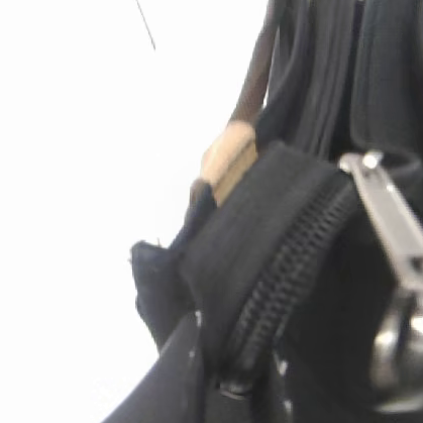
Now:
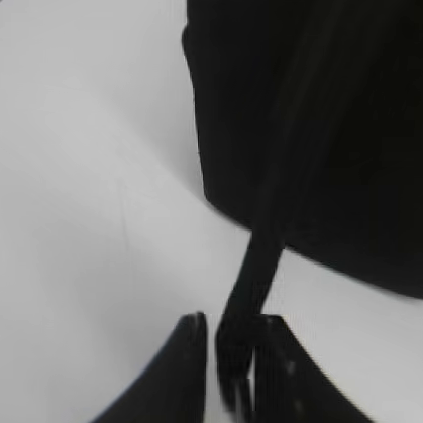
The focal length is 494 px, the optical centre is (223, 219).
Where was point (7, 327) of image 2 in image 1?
out of view
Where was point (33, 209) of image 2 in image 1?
out of view
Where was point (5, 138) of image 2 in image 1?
out of view
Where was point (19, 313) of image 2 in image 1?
out of view
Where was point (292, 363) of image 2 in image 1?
on the gripper
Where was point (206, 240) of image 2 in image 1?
out of view
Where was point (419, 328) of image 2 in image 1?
out of view
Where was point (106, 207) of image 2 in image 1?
out of view
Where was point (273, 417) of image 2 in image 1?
on the gripper
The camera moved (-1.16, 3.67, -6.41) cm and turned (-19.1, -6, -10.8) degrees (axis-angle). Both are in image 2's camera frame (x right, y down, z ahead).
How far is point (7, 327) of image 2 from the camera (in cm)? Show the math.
Match in image 1: out of view, so can't triangulate
Depth by eye ≈ 31.6 cm
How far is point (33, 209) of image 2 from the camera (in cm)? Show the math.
Match in image 1: out of view, so can't triangulate
Depth by eye ≈ 34.4 cm
